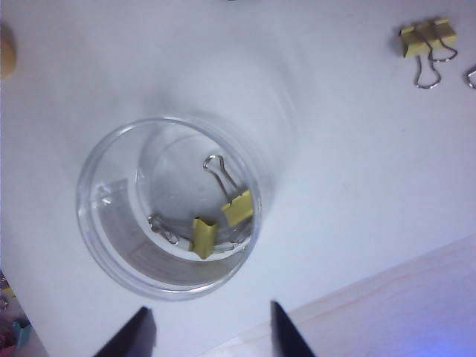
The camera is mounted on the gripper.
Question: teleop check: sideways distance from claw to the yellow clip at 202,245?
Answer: left 0.8 in

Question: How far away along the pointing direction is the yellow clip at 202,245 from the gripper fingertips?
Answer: 4.6 in

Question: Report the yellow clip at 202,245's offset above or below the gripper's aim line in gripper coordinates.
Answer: down 2.9 in

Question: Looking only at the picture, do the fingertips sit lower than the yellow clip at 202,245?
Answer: yes

